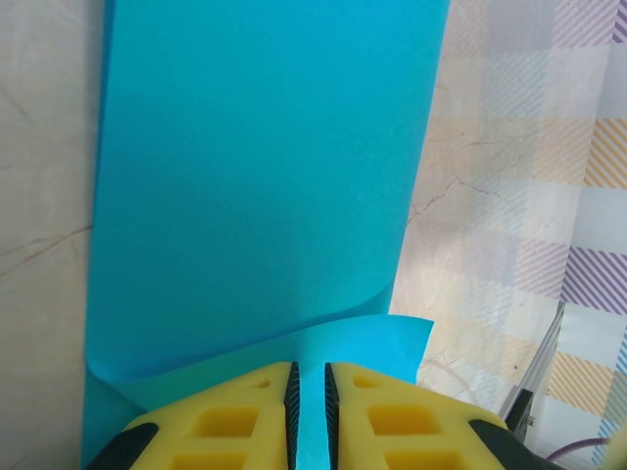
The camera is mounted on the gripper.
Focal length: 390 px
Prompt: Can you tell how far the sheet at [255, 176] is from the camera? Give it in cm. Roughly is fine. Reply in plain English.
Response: It's roughly 8 cm from the lens.

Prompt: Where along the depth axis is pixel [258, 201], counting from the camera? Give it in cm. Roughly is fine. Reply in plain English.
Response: That's 8 cm.

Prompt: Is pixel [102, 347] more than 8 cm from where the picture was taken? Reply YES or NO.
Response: NO

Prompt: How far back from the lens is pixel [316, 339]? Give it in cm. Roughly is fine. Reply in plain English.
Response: It's 10 cm away.

